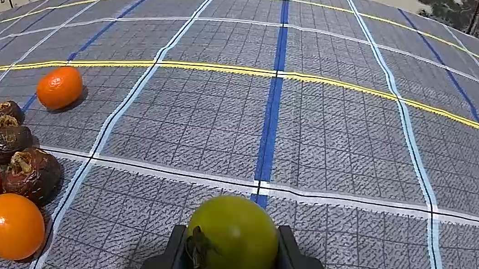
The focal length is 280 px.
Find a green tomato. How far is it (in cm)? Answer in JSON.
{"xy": [231, 241], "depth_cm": 9.4}
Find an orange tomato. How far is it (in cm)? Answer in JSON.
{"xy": [10, 223], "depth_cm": 10.2}
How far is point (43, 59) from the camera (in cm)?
25.2
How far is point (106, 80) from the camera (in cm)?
21.5
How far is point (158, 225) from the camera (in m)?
0.132
